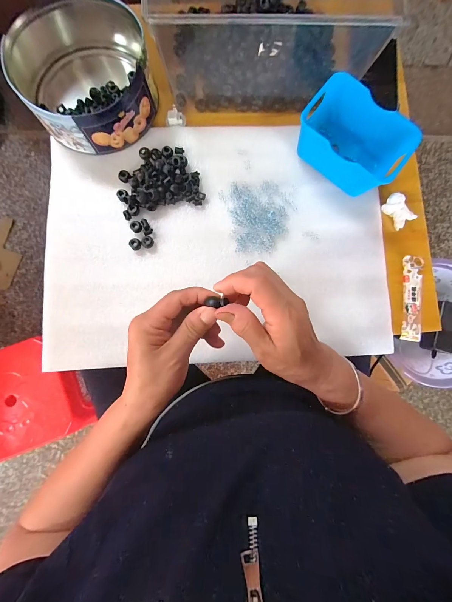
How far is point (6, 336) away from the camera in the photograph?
92.5 centimetres

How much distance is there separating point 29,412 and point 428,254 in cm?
86.9

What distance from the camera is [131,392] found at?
0.222 meters

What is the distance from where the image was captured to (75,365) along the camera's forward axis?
36.0 centimetres

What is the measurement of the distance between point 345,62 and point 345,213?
10.34 inches

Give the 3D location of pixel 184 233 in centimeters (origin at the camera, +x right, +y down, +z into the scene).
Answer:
(-6.4, -10.6, 39.6)

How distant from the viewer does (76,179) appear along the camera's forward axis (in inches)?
15.24

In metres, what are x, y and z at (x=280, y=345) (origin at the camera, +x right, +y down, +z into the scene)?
(0.046, 0.038, 0.216)

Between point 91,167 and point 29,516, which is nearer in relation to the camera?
point 29,516

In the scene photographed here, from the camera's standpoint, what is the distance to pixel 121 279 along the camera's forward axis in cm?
38.8

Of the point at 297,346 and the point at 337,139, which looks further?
the point at 337,139

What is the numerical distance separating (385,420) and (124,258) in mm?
401

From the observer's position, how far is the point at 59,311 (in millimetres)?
365

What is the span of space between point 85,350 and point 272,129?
44.3cm

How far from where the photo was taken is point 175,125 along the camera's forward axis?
1.352 ft

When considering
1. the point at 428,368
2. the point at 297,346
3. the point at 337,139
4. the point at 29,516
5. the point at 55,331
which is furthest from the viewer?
the point at 428,368

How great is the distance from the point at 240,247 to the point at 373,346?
0.841 feet

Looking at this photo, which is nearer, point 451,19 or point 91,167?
point 91,167

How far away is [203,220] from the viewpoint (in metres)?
0.398

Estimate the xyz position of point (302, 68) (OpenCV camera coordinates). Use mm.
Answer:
(123, -373, 407)

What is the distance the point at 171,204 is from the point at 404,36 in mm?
1270

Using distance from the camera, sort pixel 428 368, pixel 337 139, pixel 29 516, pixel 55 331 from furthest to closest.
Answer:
pixel 428 368 → pixel 337 139 → pixel 55 331 → pixel 29 516

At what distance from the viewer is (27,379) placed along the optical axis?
0.613 meters
